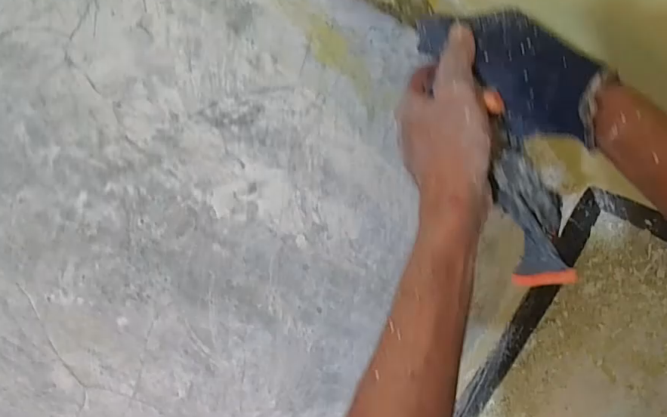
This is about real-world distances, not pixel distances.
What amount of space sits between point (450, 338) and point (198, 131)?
0.775 feet

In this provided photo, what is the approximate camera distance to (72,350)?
331 millimetres

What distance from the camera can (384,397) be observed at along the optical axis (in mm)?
268

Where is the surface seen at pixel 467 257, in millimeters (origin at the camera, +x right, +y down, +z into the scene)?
(82, 29, 276)

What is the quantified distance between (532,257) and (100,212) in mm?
345

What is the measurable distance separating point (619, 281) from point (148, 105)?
683 millimetres

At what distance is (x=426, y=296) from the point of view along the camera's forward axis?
0.268 m

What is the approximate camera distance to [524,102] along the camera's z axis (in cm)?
28.1

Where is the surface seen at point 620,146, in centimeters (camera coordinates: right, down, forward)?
(17.7, -4.6, 25.2)

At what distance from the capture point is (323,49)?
1.218 ft

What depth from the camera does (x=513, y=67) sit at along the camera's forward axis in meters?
0.267

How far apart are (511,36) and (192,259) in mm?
291

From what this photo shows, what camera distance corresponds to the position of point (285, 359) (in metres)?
0.450

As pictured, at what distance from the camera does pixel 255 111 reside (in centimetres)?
36.0

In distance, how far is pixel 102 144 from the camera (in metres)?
0.307

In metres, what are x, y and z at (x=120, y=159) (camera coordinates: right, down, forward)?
(-0.159, -0.041, 0.318)
